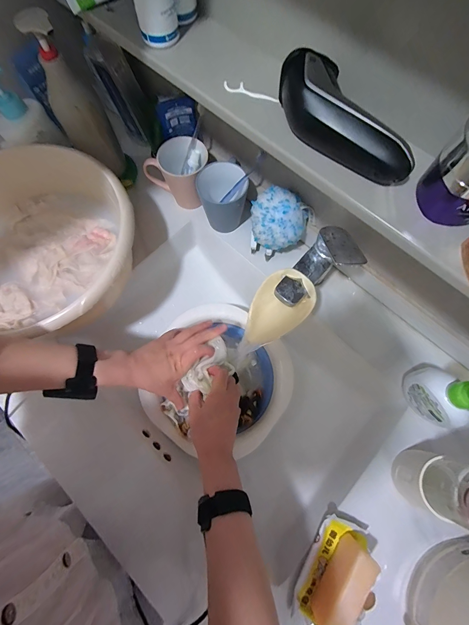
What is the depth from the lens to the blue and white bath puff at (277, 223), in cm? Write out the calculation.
Edge pixels: (269, 186), (269, 260)
Physical size across the line of sight ≈ 13.0 cm
Apparent size = 260 − 186 = 74 px
Focal length ≈ 300 px
Depth = focal length × physical size / apparent size = 300 × 13.0 / 74 = 52.7 cm
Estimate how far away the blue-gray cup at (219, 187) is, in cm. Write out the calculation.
Edge pixels: (222, 161), (222, 233)
Physical size across the line of sight ≈ 13.6 cm
Apparent size = 233 − 161 = 72 px
Depth = focal length × physical size / apparent size = 300 × 13.6 / 72 = 56.7 cm
